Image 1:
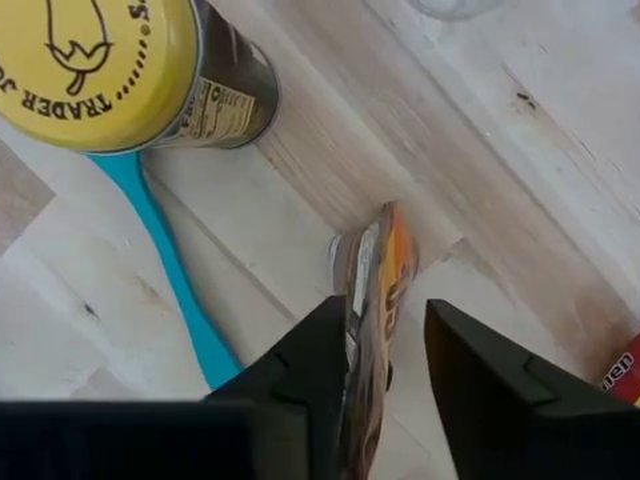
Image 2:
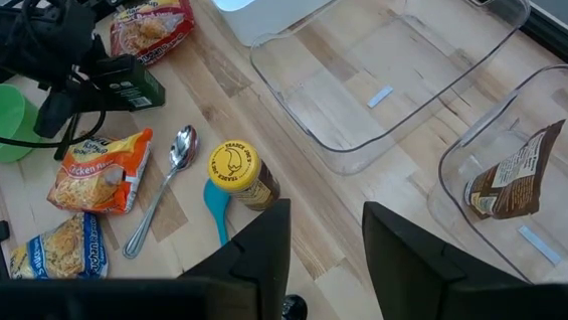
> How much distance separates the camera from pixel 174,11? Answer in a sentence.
The distance between the lens and pixel 174,11 is 49.6 cm.
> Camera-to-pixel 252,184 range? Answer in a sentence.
Looking through the camera, pixel 252,184 is about 31.3 cm away.
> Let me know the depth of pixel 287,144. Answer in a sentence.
The camera sees pixel 287,144 at a depth of 42.2 cm.
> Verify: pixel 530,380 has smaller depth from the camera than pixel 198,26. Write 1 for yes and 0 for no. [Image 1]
1
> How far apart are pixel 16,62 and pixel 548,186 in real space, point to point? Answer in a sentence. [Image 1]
The actual distance between pixel 16,62 and pixel 548,186 is close to 19.3 cm.
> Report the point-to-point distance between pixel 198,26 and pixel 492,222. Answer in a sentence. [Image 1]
A straight line from pixel 198,26 to pixel 492,222 would be 14.9 cm long.
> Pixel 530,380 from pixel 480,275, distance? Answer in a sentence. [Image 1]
The distance from pixel 530,380 to pixel 480,275 is 14.6 cm.
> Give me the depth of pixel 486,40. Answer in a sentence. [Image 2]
From the lens, pixel 486,40 is about 41.7 cm away.
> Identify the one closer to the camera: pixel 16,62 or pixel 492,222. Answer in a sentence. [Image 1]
From the camera's viewpoint, the closer of pixel 16,62 and pixel 492,222 is pixel 16,62.
